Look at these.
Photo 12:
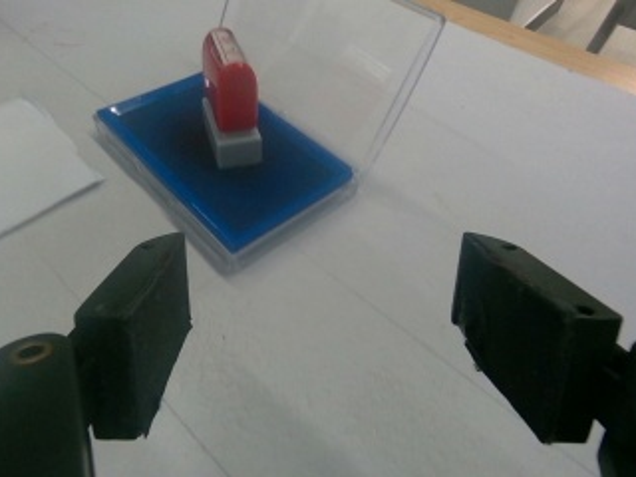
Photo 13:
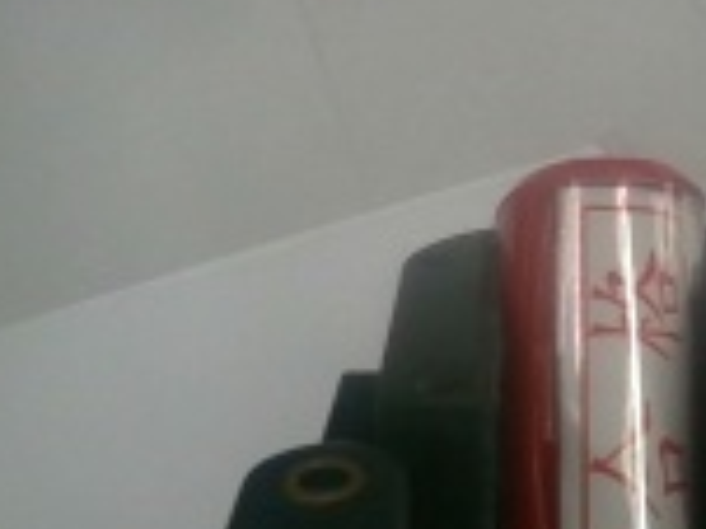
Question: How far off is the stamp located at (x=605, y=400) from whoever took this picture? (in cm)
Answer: 8.5 cm

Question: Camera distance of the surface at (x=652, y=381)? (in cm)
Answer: 8.5 cm

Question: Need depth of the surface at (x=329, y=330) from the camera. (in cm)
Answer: 21.3 cm

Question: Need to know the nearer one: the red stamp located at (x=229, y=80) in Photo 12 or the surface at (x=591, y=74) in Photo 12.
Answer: the red stamp located at (x=229, y=80) in Photo 12

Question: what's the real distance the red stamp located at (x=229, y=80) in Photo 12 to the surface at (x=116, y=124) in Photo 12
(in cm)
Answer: 8.7 cm

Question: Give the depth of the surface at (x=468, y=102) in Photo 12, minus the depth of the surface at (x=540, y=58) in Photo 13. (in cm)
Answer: 8.4 cm

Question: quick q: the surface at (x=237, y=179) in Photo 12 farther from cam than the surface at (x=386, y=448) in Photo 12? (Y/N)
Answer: Y

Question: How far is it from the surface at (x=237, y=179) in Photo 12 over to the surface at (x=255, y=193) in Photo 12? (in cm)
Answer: 1.3 cm

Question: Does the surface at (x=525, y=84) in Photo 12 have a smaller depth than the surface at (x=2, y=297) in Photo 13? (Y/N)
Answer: N

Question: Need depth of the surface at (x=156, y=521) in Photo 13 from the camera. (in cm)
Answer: 20.1 cm

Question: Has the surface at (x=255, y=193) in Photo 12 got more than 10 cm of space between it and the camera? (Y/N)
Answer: Y

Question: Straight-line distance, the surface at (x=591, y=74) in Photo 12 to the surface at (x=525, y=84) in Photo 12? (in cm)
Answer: 10.6 cm

